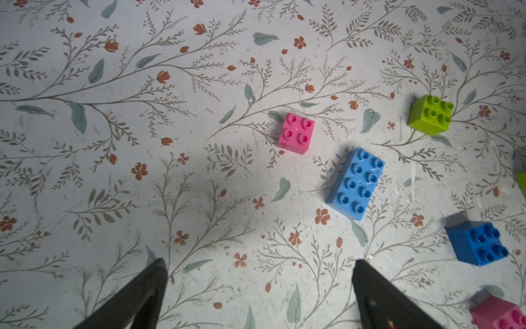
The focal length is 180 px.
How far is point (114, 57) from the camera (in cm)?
21.8
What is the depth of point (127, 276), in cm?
17.5
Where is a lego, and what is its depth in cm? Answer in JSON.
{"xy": [430, 117], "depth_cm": 19.8}
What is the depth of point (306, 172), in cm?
20.3
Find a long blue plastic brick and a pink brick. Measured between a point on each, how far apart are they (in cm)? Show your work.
Long blue plastic brick: at (360, 173), depth ~ 18.2 cm
Pink brick: at (298, 127), depth ~ 19.2 cm
Gap in the image plane ~ 7.3 cm
Depth gap = 19.2 - 18.2 = 1.0 cm
Total distance = sqrt(gap in the image plane**2 + depth gap**2) = sqrt(7.3**2 + 1.0**2) = 7.4 cm
